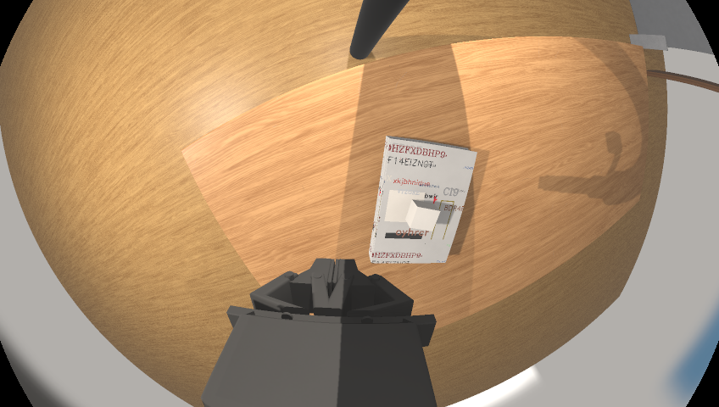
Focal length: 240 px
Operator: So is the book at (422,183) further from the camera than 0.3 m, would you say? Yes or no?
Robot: Yes
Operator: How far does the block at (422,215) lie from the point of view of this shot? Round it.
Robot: Roughly 0.37 m
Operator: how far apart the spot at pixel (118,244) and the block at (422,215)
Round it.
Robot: Roughly 2.12 m
